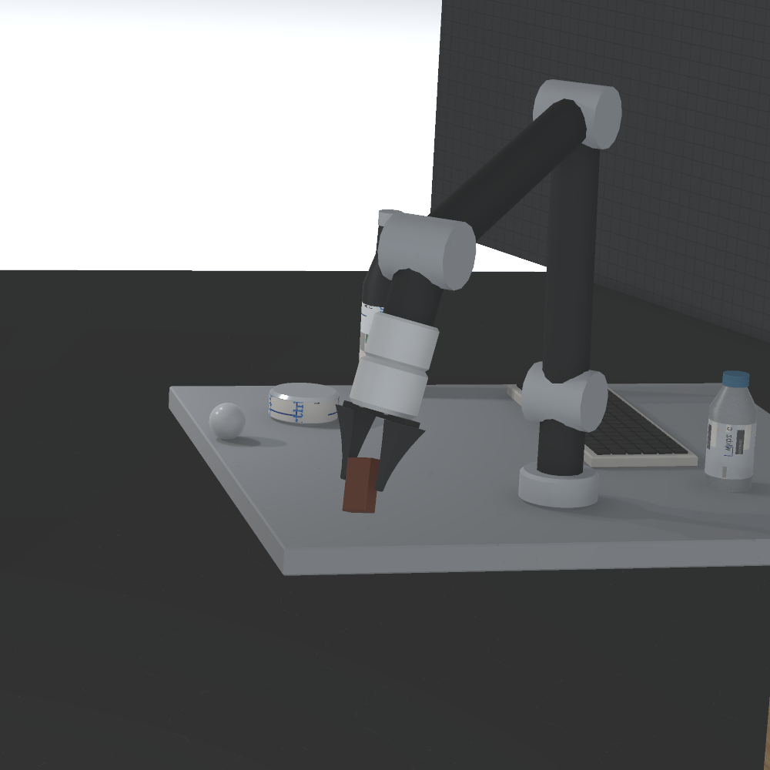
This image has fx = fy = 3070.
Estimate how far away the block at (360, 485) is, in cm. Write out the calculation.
Real span ≈ 5.4 cm
Endpoints: (358, 512), (364, 458)
Span in the image = √((364 − 358)² + (512 − 458)²) = 54 px
Depth = focal length × real span ÷ span in the image = 3070 × 5.4 ÷ 54 = 307.0 cm
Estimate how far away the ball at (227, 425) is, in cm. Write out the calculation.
Real span ≈ 4.2 cm
Endpoints: (227, 403), (227, 439)
Span in the image = 439 − 403 = 36 px
Depth = focal length × real span ÷ span in the image = 3070 × 4.2 ÷ 36 = 358.2 cm
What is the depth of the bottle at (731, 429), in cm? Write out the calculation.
Real span ≈ 13.8 cm
Endpoints: (727, 491), (736, 370)
Span in the image = √((736 − 727)² + (491 − 370)²) = 121 px
Depth = focal length × real span ÷ span in the image = 3070 × 13.8 ÷ 121 = 350.1 cm
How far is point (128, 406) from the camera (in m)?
6.769
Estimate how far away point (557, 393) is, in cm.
335.1
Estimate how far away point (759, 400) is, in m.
7.143
